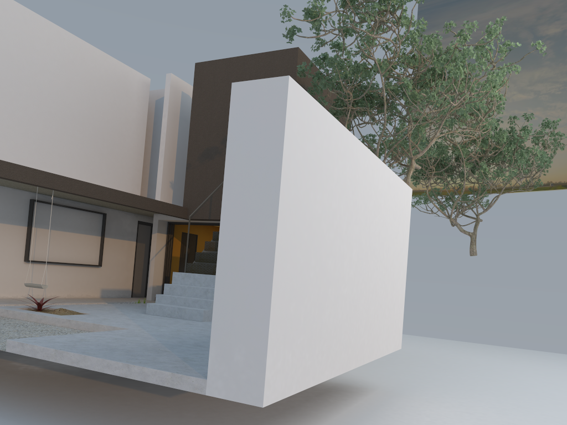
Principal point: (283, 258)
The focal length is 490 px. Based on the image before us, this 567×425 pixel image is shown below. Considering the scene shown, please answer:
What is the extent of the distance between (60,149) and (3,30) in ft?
7.93

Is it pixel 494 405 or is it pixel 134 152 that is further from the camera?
pixel 134 152

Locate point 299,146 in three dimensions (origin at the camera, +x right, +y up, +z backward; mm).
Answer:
(120, 852, -3704)

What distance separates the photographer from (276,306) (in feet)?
11.5

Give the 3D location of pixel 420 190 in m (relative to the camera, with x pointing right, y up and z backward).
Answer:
(5.97, 2.99, -21.29)

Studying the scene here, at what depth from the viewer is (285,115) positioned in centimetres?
348

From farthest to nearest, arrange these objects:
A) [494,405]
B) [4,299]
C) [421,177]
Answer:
[421,177] > [4,299] > [494,405]

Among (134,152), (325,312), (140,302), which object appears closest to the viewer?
(325,312)

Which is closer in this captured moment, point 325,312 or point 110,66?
point 325,312

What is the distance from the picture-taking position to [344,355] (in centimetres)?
489

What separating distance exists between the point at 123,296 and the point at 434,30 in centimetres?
1778

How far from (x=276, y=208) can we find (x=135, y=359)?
186cm

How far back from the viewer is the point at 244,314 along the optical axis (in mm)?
3527

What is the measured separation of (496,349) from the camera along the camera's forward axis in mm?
13587

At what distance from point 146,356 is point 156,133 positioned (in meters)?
10.5

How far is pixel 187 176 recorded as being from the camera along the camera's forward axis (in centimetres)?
1159

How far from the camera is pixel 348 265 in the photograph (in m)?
4.87

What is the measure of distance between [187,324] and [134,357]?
2.90 metres

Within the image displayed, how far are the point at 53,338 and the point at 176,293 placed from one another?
3.47 m

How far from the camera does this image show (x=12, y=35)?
374 inches

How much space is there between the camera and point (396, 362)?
32.4 ft

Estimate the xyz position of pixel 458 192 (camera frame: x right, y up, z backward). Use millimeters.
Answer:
(7280, 2759, -20309)
